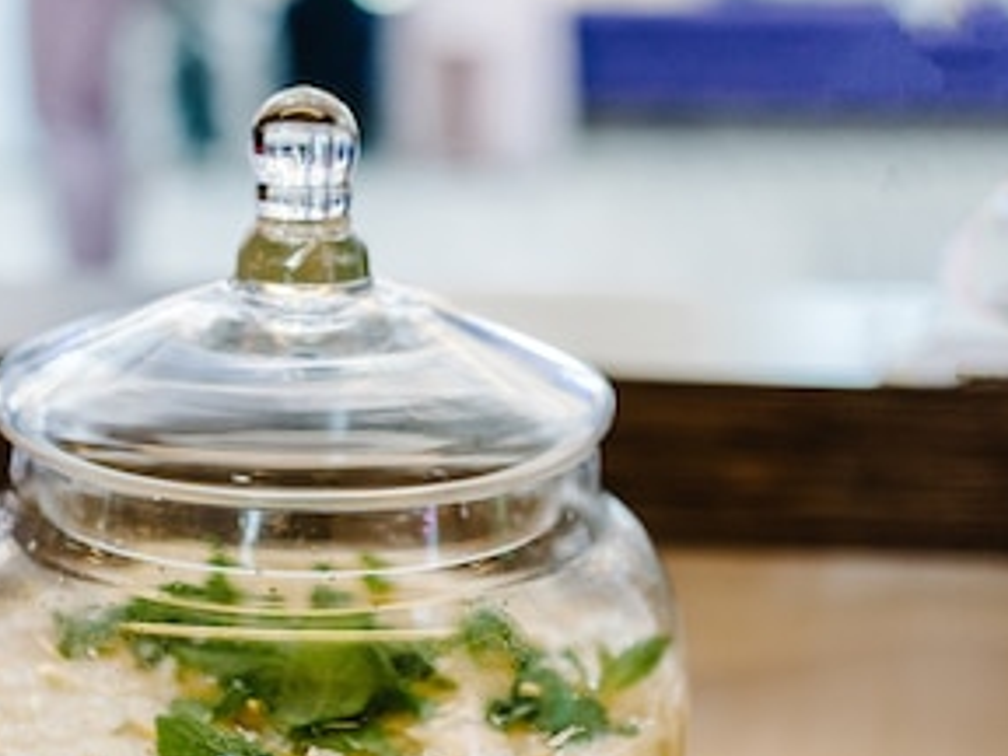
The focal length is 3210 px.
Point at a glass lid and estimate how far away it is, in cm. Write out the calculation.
Pixel: (302, 362)
Edge pixels: (1, 362), (610, 390)
Size in the image = √((610 - 1)² + (390 - 362)²) = 610 px
Physical size ≈ 16.3 cm
Distance = focal length × physical size / size in the image = 3210 × 16.3 / 610 = 85.8 cm
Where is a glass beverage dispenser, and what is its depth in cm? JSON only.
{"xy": [299, 729], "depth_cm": 81.3}
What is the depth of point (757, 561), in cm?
119.0
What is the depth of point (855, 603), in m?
1.203
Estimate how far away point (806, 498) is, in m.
1.152
